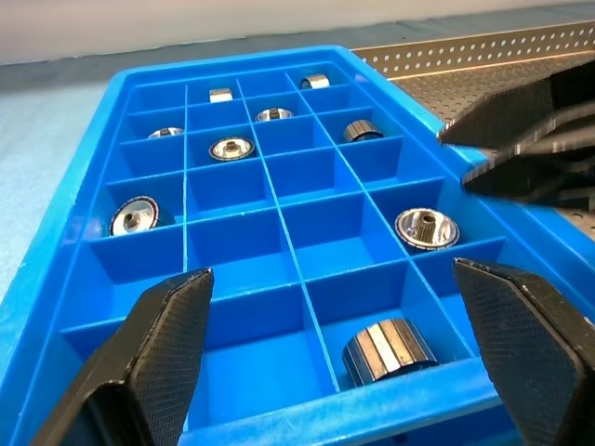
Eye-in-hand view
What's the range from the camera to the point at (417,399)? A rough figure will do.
0.10 metres

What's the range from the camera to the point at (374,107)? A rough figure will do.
0.30 metres

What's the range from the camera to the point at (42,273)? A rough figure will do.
0.14 metres

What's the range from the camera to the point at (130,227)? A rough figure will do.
0.21 metres

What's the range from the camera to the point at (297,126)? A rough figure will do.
0.29 metres

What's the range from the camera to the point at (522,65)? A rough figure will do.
0.48 metres

